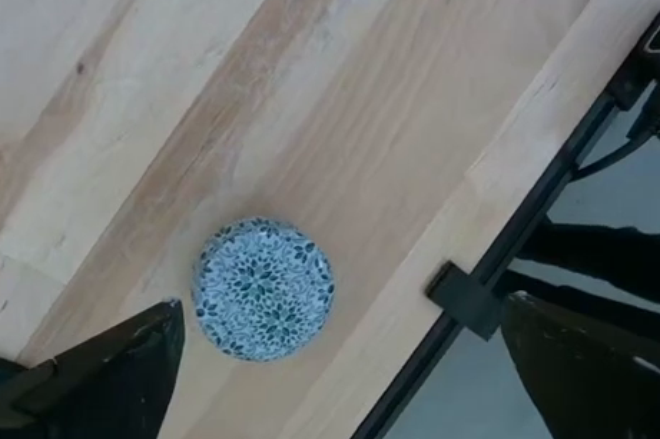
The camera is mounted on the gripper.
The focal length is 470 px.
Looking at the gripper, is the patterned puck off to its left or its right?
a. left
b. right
a
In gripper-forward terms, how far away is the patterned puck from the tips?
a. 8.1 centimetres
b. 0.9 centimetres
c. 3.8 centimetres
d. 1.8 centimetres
a
